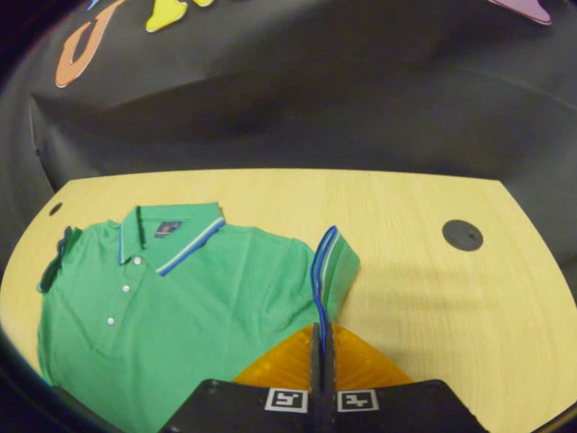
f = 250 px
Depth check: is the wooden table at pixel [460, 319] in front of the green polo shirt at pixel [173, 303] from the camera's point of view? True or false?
True

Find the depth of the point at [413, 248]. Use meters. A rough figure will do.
0.23

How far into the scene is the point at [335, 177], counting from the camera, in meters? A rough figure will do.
0.35

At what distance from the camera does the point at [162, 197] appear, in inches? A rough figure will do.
14

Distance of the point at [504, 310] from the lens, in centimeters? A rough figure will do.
14

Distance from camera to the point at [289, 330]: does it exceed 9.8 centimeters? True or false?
True

